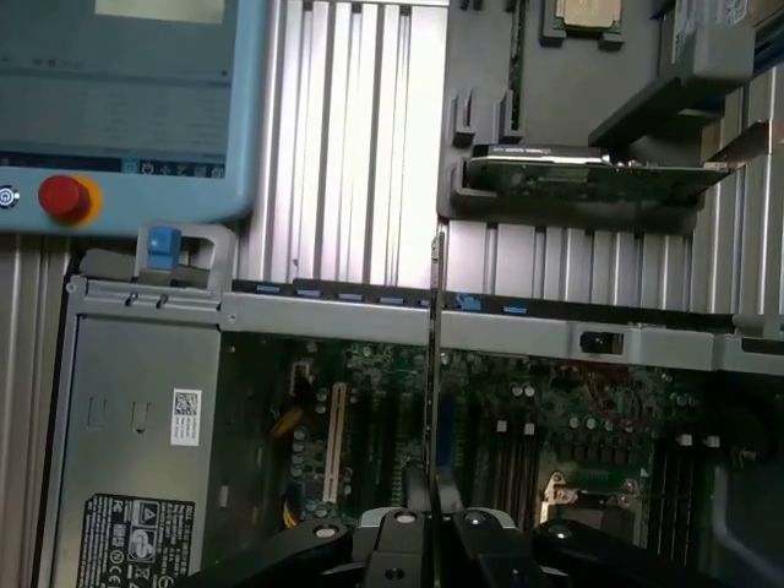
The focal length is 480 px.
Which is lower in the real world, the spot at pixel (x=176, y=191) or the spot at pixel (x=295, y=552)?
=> The one that's lower is the spot at pixel (x=176, y=191).
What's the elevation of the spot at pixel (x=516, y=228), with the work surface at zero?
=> Measured up from the work surface, the spot at pixel (x=516, y=228) is at 0.0 inches.
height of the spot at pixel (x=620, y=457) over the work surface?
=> Relative to the work surface, the height of the spot at pixel (x=620, y=457) is 0.9 inches.
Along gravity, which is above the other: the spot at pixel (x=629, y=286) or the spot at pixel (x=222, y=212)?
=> The one that's higher is the spot at pixel (x=222, y=212).
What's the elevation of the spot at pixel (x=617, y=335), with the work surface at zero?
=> Measured up from the work surface, the spot at pixel (x=617, y=335) is at 6.6 inches.
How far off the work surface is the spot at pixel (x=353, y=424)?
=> Relative to the work surface, the height of the spot at pixel (x=353, y=424) is 0.6 inches.
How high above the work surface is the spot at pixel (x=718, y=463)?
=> Measured up from the work surface, the spot at pixel (x=718, y=463) is at 0.7 inches.
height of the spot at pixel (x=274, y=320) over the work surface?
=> Relative to the work surface, the height of the spot at pixel (x=274, y=320) is 6.6 inches.
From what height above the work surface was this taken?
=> The lens's height over the work surface is 15.1 inches.
